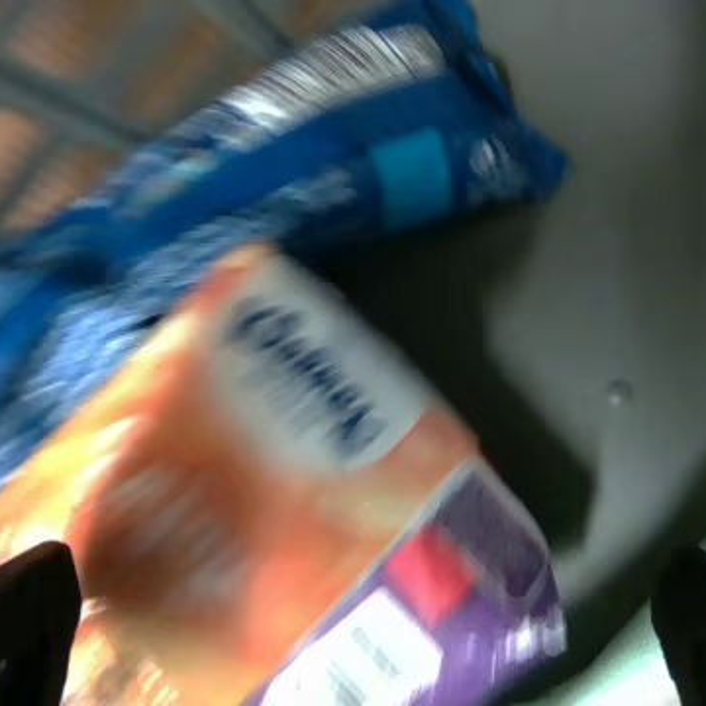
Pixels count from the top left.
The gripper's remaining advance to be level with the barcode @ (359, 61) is 7 cm.
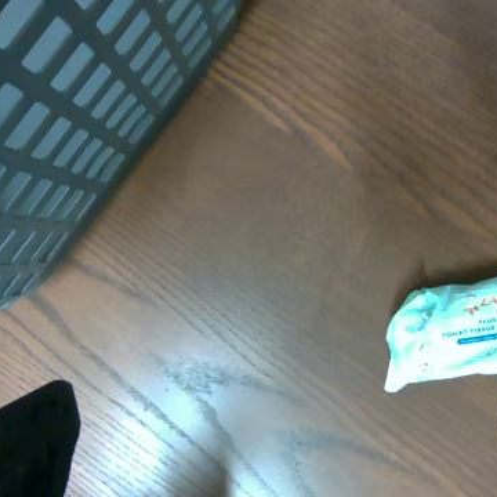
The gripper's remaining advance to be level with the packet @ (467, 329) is 20 cm.
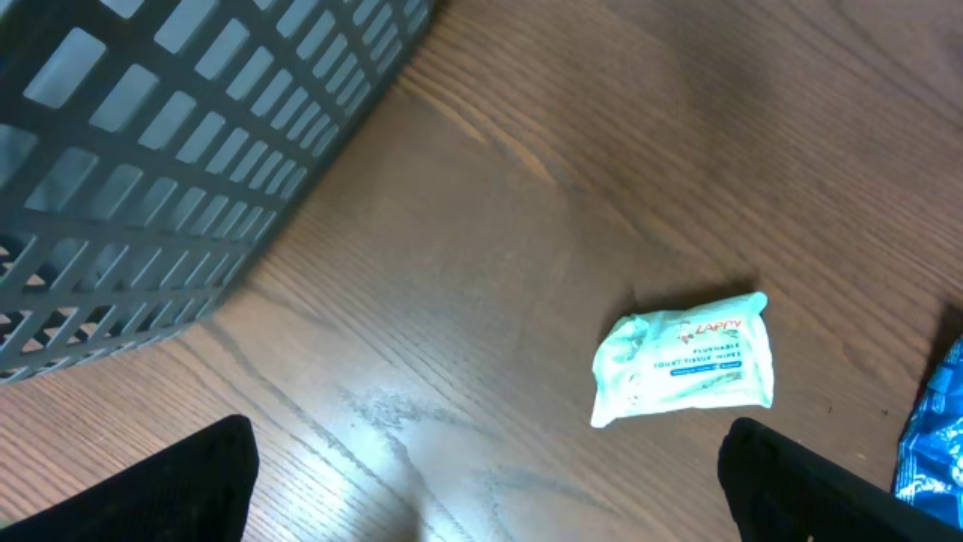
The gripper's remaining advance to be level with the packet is 21 cm.
